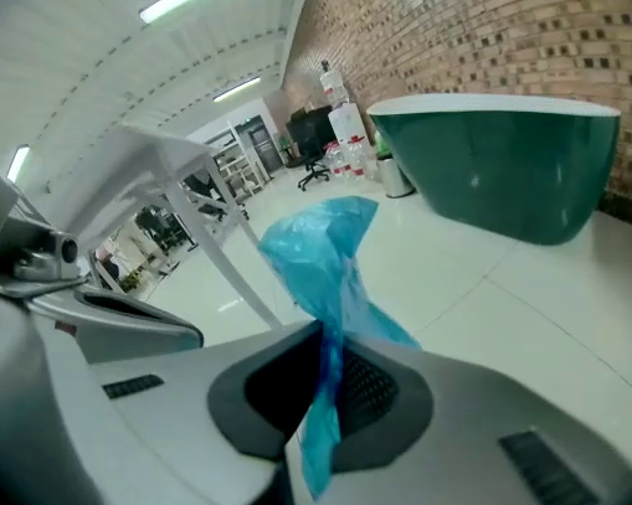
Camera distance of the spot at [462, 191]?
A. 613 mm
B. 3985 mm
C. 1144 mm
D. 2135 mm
A

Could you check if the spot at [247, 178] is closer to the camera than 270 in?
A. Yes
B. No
A

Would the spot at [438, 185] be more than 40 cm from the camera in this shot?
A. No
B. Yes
B

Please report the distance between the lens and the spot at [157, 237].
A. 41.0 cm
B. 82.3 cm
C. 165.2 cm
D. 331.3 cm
D

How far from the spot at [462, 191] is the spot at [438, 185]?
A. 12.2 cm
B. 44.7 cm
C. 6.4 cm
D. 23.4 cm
A

